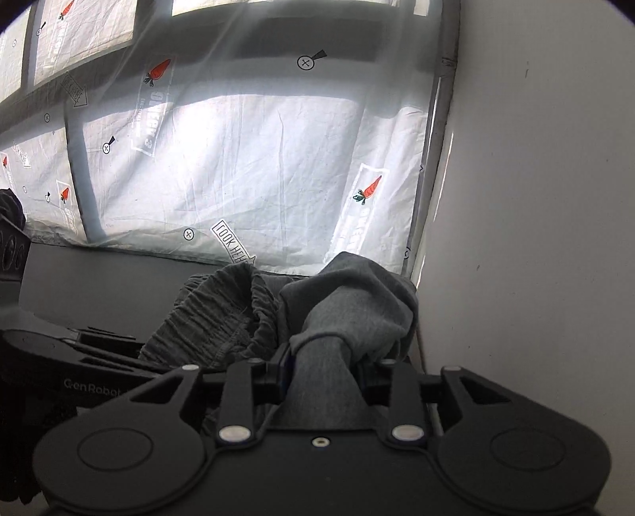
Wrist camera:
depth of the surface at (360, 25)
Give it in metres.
0.350 m

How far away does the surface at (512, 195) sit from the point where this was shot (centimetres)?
27.1 cm

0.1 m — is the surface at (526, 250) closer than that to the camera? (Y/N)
N

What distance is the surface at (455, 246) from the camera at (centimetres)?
43.4 cm

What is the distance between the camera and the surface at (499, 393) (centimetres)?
6.8 cm

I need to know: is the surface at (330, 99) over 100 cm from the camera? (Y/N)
N

